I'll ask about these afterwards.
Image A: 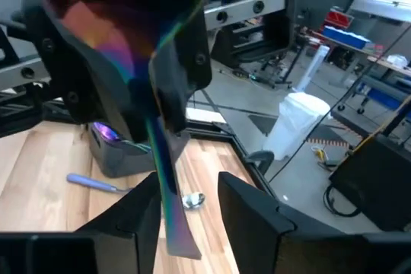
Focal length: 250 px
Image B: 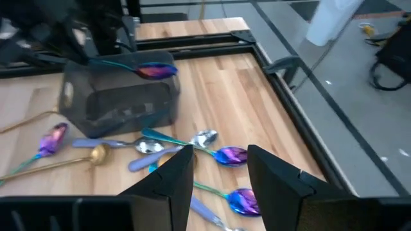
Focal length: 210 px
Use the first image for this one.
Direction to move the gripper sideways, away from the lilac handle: right.
